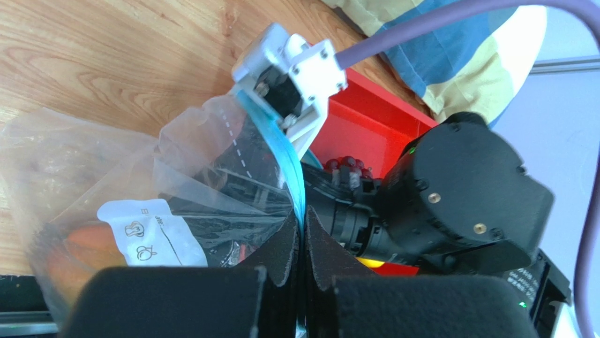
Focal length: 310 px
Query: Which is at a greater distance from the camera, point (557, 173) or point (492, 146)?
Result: point (557, 173)
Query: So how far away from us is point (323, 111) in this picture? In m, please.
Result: 0.145 metres
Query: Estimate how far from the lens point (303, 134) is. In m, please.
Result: 0.155 metres
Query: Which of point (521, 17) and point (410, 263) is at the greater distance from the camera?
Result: point (521, 17)
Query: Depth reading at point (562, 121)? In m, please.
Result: 0.796 metres
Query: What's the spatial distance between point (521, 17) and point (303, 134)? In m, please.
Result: 0.526 metres
